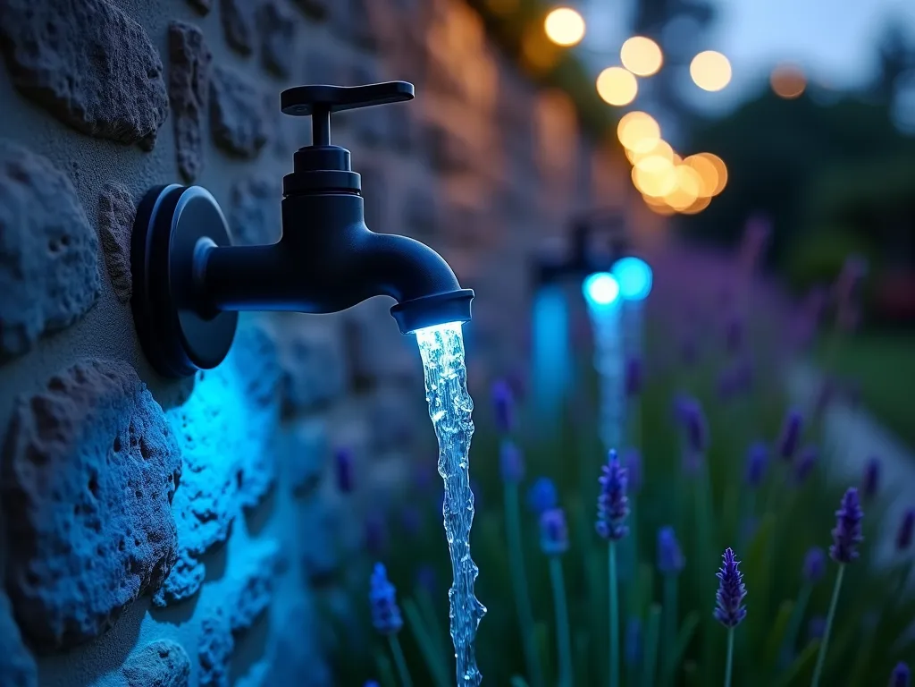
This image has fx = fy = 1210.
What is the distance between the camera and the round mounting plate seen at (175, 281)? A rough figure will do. 49 cm
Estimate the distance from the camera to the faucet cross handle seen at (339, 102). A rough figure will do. 50 cm
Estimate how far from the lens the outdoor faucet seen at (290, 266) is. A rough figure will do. 50 cm
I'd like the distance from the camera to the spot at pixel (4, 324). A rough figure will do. 40 cm
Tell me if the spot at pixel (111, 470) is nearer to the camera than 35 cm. No
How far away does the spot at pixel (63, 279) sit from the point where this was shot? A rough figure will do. 42 cm
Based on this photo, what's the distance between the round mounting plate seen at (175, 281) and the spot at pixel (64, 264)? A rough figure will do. 7 cm
